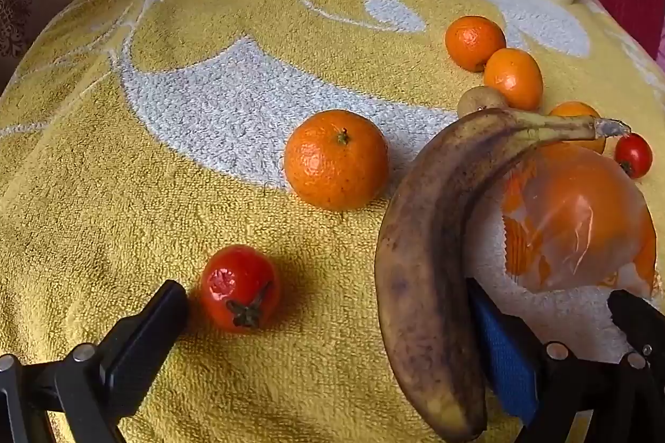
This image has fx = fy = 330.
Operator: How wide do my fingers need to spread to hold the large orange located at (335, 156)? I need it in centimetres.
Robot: Something like 3.7 cm.
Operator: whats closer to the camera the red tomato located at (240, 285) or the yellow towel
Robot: The red tomato, by the look of it.
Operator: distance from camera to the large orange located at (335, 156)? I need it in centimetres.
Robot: Roughly 11.1 cm.
